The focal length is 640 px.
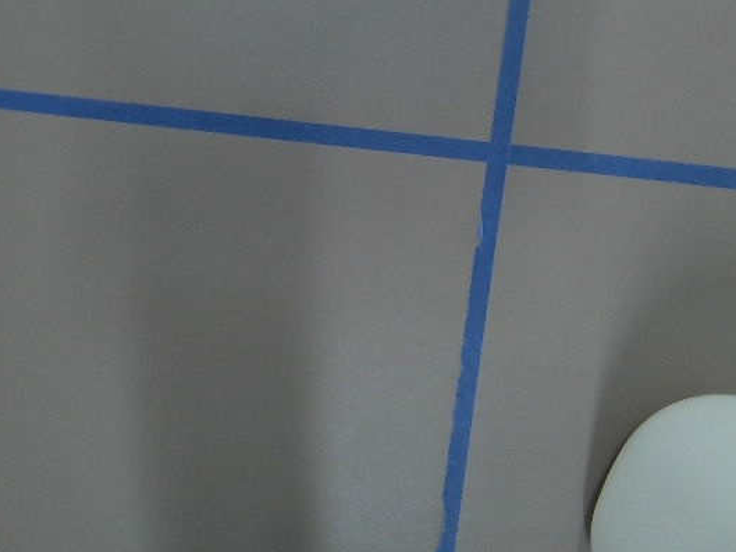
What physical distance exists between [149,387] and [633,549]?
0.793ft

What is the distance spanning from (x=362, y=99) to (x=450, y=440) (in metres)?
0.178

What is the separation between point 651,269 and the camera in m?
0.324

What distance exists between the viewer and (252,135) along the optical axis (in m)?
0.317

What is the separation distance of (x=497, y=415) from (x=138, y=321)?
0.624 feet

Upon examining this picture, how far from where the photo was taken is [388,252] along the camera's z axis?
1.061 feet

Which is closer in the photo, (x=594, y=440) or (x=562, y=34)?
(x=562, y=34)

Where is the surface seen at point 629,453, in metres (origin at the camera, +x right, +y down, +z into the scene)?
(0.129, 0.088, 0.322)

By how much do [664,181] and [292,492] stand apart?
9.65 inches

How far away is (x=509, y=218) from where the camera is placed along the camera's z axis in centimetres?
32.1

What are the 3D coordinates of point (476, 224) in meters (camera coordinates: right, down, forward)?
(0.054, -0.026, 0.322)

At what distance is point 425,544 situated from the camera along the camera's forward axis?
34.0 centimetres

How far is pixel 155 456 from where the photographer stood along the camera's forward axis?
33.6 centimetres

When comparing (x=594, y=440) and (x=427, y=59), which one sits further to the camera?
(x=594, y=440)

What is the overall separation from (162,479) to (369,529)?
0.112 metres

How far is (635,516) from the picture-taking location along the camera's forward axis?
0.295m

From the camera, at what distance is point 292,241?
0.323m

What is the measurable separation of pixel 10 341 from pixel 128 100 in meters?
0.139

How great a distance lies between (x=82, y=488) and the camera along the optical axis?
338mm

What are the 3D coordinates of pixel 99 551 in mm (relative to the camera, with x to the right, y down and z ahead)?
(-143, 147, 342)
